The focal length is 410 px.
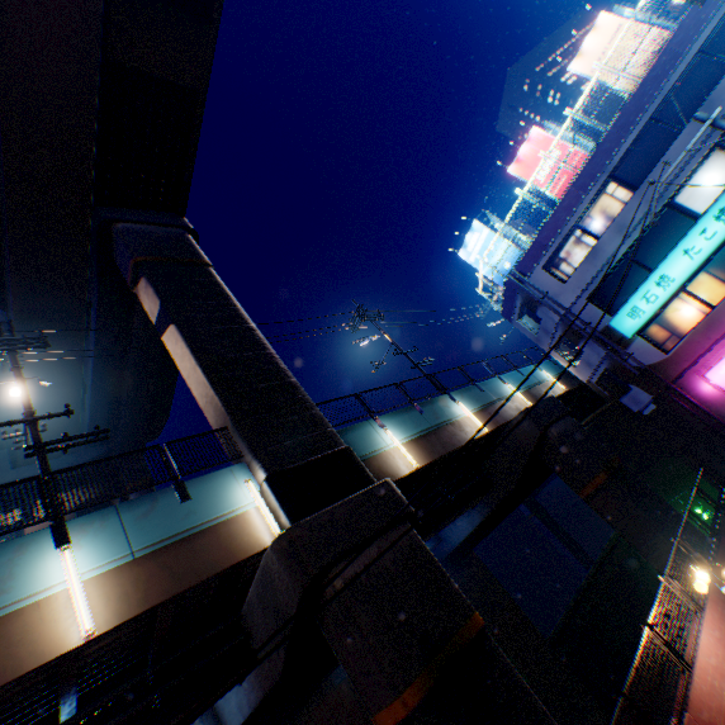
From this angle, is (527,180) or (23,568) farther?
(527,180)

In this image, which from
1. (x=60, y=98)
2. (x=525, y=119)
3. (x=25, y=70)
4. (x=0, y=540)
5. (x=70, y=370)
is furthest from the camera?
(x=525, y=119)

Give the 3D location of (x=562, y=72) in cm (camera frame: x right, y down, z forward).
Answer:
(3205, -4634, 6295)

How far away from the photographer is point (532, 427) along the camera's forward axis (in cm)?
1914

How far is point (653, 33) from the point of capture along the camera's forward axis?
19.1 meters

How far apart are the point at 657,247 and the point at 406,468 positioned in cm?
1664

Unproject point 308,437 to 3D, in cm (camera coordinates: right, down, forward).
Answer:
(-165, 235, 1281)

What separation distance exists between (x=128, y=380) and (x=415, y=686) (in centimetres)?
2000

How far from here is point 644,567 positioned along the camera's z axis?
106ft

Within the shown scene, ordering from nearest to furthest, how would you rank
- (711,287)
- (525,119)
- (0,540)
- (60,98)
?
(60,98), (711,287), (0,540), (525,119)

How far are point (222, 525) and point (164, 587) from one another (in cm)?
180

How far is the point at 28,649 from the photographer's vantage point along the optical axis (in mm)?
7424

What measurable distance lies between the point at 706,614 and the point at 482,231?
71.7 ft

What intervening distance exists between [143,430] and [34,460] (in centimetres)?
547

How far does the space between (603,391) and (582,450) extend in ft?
20.2

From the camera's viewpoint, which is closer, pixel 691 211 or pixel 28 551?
pixel 28 551

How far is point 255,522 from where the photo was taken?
10.8 m

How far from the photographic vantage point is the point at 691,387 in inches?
731

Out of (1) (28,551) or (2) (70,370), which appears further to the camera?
(2) (70,370)

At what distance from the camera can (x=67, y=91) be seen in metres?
13.7

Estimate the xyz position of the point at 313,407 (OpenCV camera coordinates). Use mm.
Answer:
(-1635, 1531, 13970)

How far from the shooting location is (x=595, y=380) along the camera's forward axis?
23.2 metres

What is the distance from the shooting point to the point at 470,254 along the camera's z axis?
1081 inches
